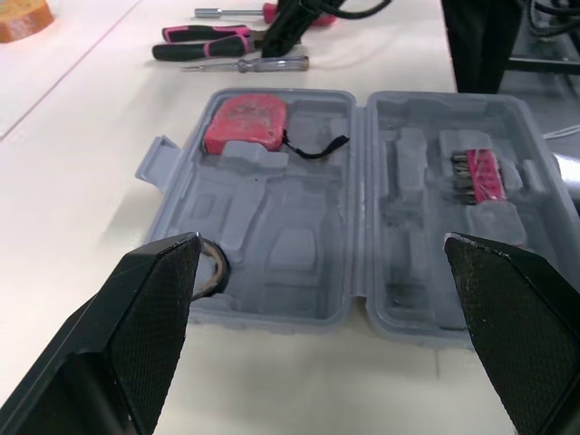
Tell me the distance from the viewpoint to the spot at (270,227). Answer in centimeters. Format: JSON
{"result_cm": 22.5}
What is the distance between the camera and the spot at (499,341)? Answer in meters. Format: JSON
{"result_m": 0.076}
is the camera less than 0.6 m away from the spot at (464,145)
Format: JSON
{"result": true}
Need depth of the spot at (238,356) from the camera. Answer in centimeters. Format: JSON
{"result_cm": 17.9}
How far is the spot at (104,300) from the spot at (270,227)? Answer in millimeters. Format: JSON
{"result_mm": 163}
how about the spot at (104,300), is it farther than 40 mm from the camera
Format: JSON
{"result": true}
